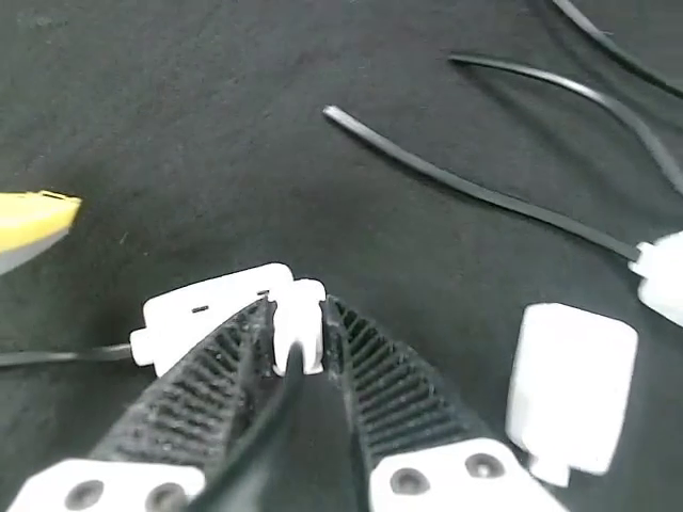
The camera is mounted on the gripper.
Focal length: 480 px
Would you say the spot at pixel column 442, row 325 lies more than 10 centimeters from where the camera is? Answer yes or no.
Yes.
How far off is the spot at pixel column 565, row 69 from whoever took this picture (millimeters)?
~197 millimeters.
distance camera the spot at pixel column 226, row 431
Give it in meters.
~0.084 meters.
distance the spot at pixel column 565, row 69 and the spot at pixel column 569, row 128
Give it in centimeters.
~2.5 centimeters.
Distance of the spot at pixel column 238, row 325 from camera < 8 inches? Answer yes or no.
Yes.
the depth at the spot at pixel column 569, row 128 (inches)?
~7.6 inches.
